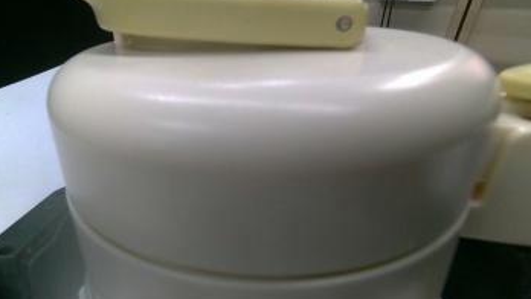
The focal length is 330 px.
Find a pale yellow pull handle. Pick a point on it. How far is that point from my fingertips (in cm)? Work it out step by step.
Where the fingertips would meet: at (245, 192), depth ≈ 11.2 cm
Pale yellow pull handle: at (266, 17), depth ≈ 5.3 cm
Forward = object depth − fingertip depth = 5.3 − 11.2 = -5.9 cm
Right of the fingertips ≈ -0.1 cm
Down from the fingertips ≈ -3.2 cm
Distance = √(forward² + right² + down²) = √((-5.9)² + (-0.1)² + (-3.2)²) = 6.7 cm
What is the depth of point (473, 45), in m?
1.065
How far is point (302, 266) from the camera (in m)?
0.052
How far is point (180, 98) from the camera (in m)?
0.047
